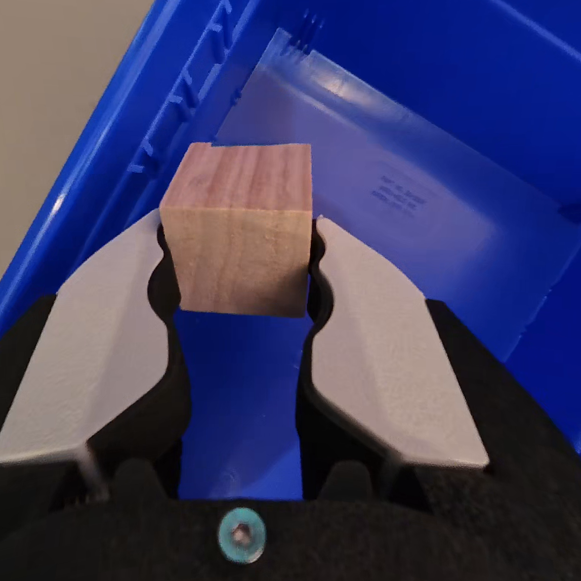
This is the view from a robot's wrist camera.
Measure the surface at 1,155 to the blue bin at pixel 495,39, straight line.
A: 45.1 cm B: 20.7 cm
B
What's the camera depth reading for the blue bin at pixel 495,39?
A: 5.9 cm B: 8.8 cm C: 13.3 cm
C
how about the wooden cube at pixel 240,239, is it farther than 20 cm from the camera
A: Yes B: No
B
Estimate how far from the lens the surface at 74,493 is.
A: 2.2 cm B: 3.7 cm C: 1.3 cm D: 6.0 cm
D
I want to know how far the surface at 111,318 is from the camera.
A: 27.0 cm B: 8.2 cm C: 14.8 cm
B
Estimate, in the real 3D scene, the distance from the surface at 169,441 to the wooden cube at pixel 240,239.
A: 5.1 cm B: 20.0 cm C: 10.1 cm D: 2.5 cm
A
Would the surface at 64,396 be more than 3 cm from the camera in this shot?
A: Yes B: No
A
The surface at 169,441 is how far from the camera?
A: 7.6 cm B: 4.0 cm C: 1.1 cm D: 2.1 cm
A
